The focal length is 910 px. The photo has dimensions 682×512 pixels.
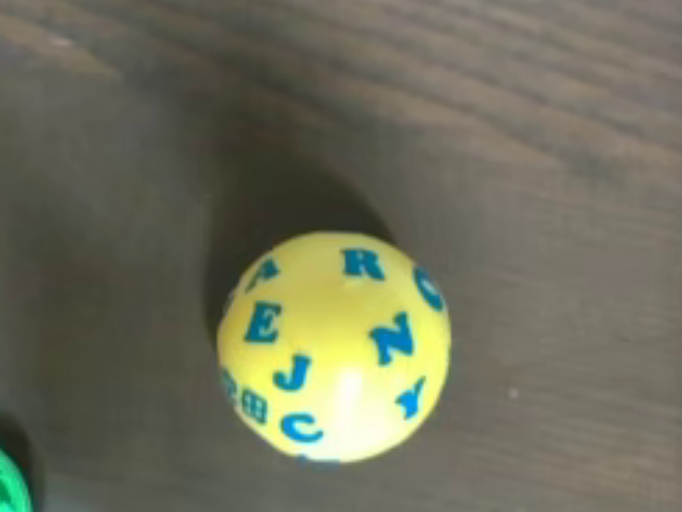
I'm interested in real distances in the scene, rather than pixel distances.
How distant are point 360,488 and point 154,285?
9.3cm

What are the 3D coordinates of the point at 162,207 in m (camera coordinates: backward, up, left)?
(-0.298, 0.016, 0.060)

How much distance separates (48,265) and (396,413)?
0.122 metres

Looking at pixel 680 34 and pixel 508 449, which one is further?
pixel 680 34

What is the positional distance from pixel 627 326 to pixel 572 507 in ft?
0.217

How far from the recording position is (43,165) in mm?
291

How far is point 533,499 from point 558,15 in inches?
7.01

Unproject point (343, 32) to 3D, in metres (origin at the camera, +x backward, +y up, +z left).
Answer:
(-0.334, 0.080, 0.001)

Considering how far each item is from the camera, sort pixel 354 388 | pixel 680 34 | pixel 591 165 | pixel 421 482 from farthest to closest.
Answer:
pixel 680 34 > pixel 591 165 > pixel 421 482 > pixel 354 388

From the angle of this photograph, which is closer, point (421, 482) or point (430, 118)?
point (421, 482)

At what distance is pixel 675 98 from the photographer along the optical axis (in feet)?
1.184

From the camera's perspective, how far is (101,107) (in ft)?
0.991

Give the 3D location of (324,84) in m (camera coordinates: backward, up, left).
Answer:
(-0.326, 0.060, 0.007)

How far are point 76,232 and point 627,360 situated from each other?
0.626 feet

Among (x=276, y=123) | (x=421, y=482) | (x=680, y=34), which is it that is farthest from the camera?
(x=680, y=34)

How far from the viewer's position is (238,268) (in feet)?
0.979

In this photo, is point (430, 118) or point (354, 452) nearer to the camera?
point (354, 452)

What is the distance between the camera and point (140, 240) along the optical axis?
0.959ft

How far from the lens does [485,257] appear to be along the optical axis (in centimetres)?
32.2

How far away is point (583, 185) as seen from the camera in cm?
34.1

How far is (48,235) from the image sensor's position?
0.934ft

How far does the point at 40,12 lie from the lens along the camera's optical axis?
0.306 metres

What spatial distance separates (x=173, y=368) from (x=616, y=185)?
172 millimetres
